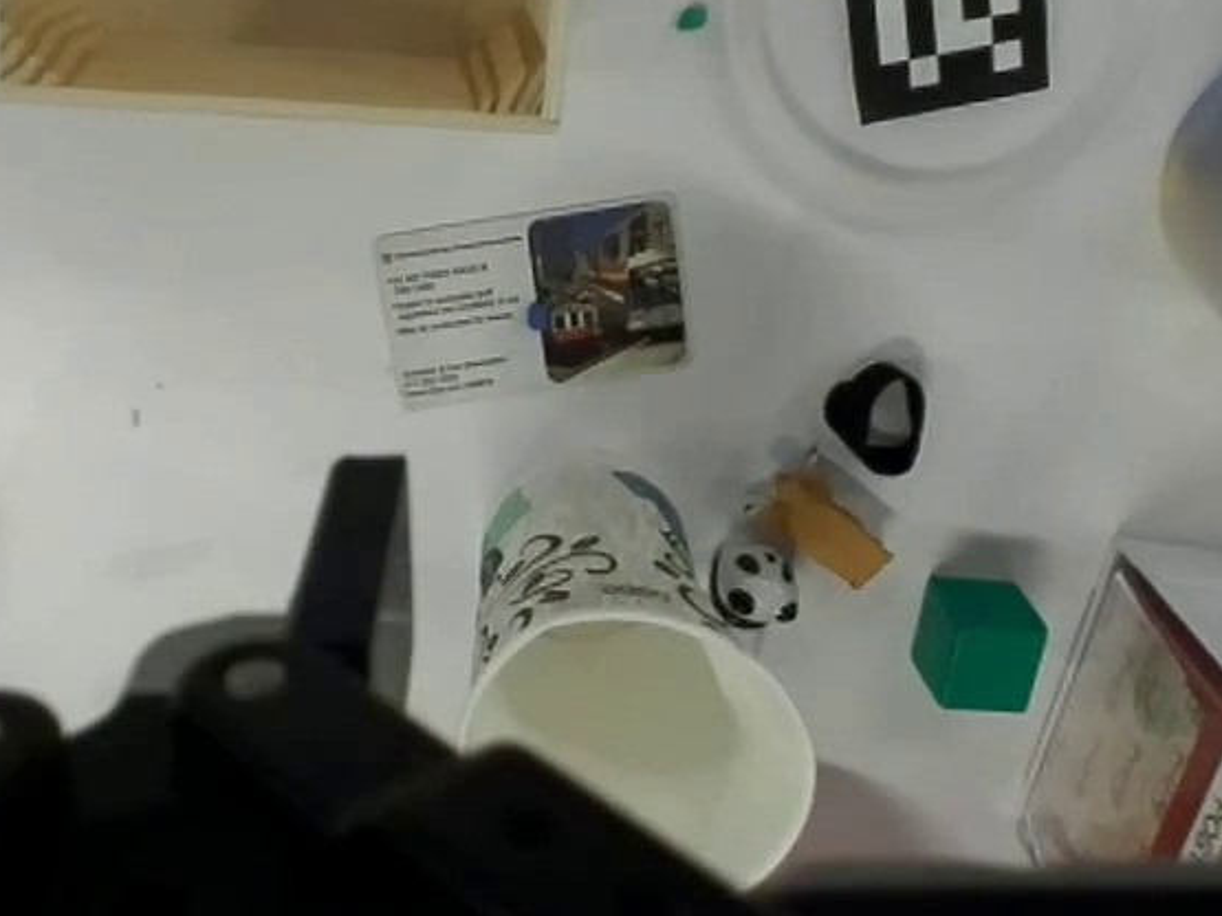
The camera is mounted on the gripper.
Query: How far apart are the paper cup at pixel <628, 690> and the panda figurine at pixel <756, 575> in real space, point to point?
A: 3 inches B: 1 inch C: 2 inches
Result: C
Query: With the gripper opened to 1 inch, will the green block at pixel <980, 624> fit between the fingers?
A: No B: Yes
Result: A
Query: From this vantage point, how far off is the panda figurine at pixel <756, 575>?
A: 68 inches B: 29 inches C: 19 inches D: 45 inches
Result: C
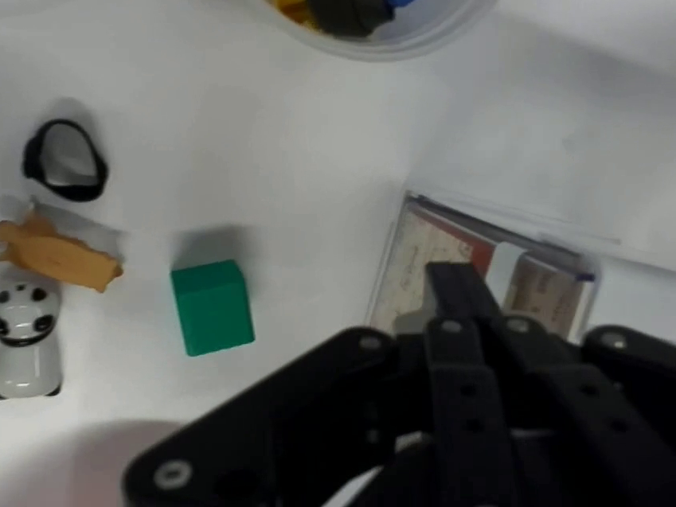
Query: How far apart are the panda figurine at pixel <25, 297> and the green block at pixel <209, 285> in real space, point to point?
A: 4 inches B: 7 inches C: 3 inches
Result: C
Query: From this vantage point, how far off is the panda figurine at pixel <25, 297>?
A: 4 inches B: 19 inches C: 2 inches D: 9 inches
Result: D
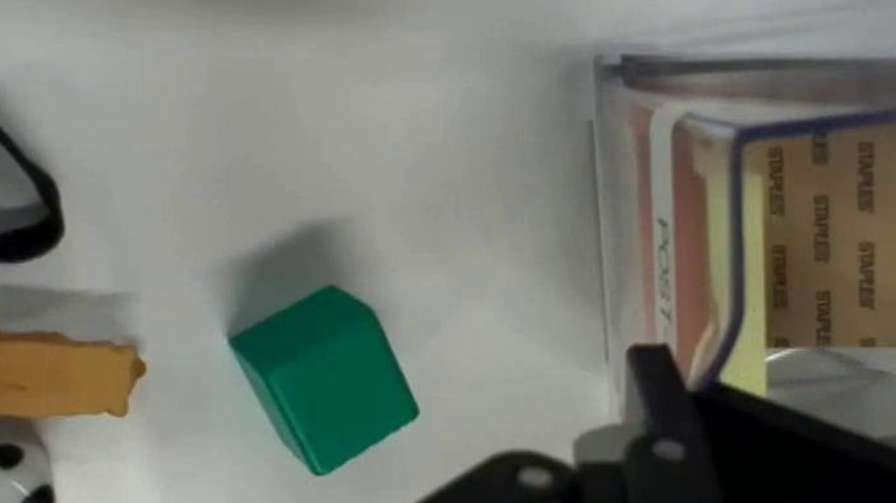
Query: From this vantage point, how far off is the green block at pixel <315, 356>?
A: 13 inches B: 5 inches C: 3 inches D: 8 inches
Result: D
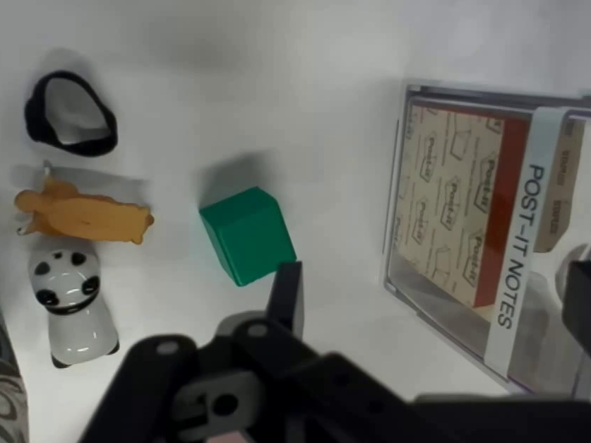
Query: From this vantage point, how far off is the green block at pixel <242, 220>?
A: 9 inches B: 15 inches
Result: A
